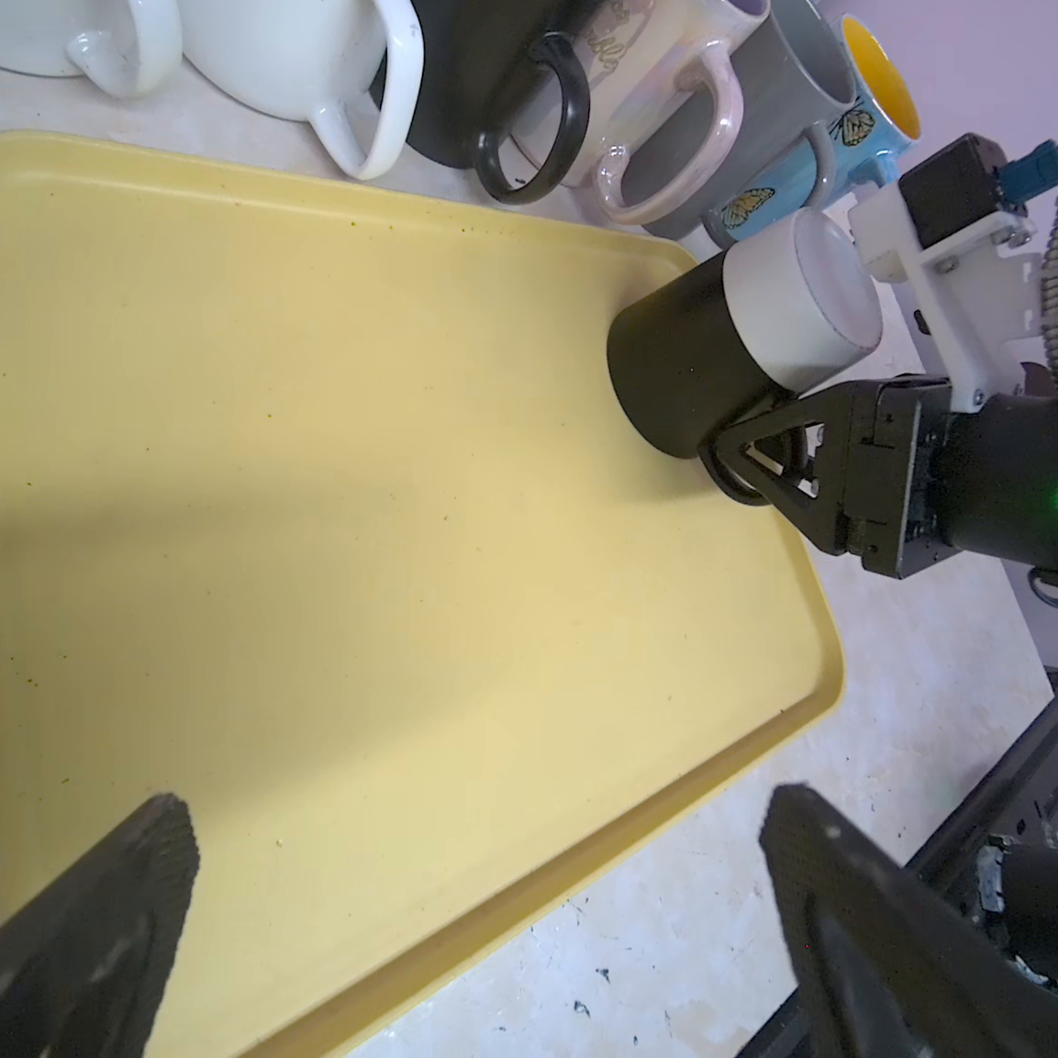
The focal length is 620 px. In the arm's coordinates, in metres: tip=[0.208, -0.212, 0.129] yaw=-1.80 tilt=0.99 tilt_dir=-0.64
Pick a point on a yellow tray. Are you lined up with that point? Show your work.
Yellow tray: pixel (352, 589)
Where the gripper would land if it went straight down: (271, 802)
Offset right in the image: about 0.020 m
Offset up in the image: about 0.064 m
Image right, in the arm's axes = (cos(yaw), sin(yaw)) = (cos(-1.80), sin(-1.80)) = (-0.227, -0.974)
Image up, in the arm's axes = (-sin(yaw), cos(yaw)) = (0.974, -0.227)
Move = offset right * image right + offset up * image up = 0.020 * (-0.227, -0.974) + 0.064 * (0.974, -0.227) = (0.058, -0.034) m
New position = tip + move = (0.208, -0.212) + (0.058, -0.034) = (0.266, -0.246) m
Length of the move = sqrt(0.058^2 + (-0.034)^2) = 0.067 m
Lined up (within 0.02 m)? 0.067 >= 0.02, so no
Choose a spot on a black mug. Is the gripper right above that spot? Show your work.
Black mug: pixel (506, 12)
Where the gripper would land if it went straight down: (271, 802)
Offset right in the image: about 0.037 m
Offset up in the image: about 0.266 m
Image right, in the arm's axes = (cos(yaw), sin(yaw)) = (cos(-1.80), sin(-1.80)) = (-0.227, -0.974)
Image up, in the arm's axes = (-sin(yaw), cos(yaw)) = (0.974, -0.227)
Move = offset right * image right + offset up * image up = 0.037 * (-0.227, -0.974) + 0.266 * (0.974, -0.227) = (0.251, -0.096) m
New position = tip + move = (0.208, -0.212) + (0.251, -0.096) = (0.459, -0.308) m
Length of the move = sqrt(0.251^2 + (-0.096)^2) = 0.269 m
Lined up (within 0.02 m)? 0.269 >= 0.02, so no
